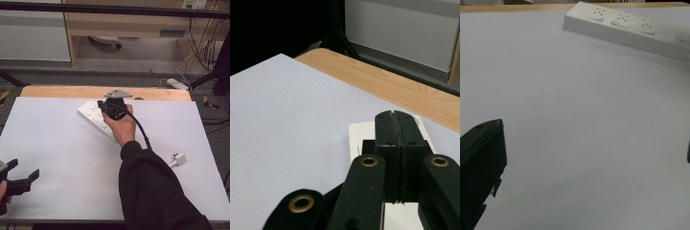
I want to know how far the white table at (243, 144) is from the camera.
278 mm
What's the depth of the surface at (409, 33) in this frame?
1322 mm
What's the range from the camera to the surface at (456, 37)?
1137 mm
